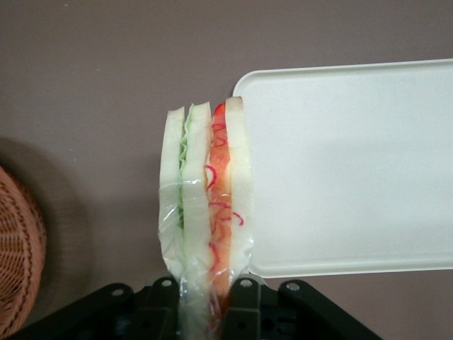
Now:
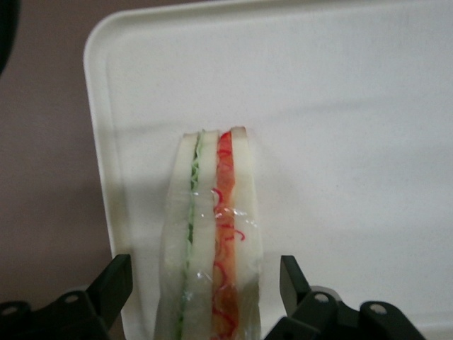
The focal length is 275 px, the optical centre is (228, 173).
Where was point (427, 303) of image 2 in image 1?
[422, 248]
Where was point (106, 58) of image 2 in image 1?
[242, 93]
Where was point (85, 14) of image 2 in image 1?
[231, 68]
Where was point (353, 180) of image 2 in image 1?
[381, 172]
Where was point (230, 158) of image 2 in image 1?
moved
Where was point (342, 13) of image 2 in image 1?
[379, 74]
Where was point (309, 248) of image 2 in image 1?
[353, 211]
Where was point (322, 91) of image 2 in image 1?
[365, 118]
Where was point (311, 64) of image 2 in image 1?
[359, 102]
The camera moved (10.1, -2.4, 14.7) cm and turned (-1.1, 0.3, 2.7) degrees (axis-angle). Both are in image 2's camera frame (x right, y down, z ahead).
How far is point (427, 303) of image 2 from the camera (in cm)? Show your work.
Match in image 1: (422, 248)
Lens distortion: small
With the camera's turn undone = (422, 248) rotated by (1.1, -0.3, -2.7) degrees = (422, 233)
Disparity in y = 233 - 303 = -70 px
Pixels from centre = 233 - 173 = 60 px
Depth = (focal length · move down - pixels from centre · move ahead) / disparity = (275 · (-2.4) - 60 · 14.7) / (-70) = (-660 - 882) / (-70) = -1542 / (-70) = 22.0 cm
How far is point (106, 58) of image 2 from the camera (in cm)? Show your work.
Match in image 1: (242, 93)
Lens distortion: small
With the camera's turn undone = (242, 93) rotated by (1.1, -0.3, -2.7) degrees = (237, 87)
Disparity in x = 237 - 106 = 131 px
Pixels from centre = 237 - 228 = 9 px
Depth = (focal length · move right - pixels from centre · move ahead) / disparity = (275 · 10.1 - 9 · 14.7) / 131 = (2777.5 - 132.3) / 131 = 2645.2 / 131 = 20.2 cm
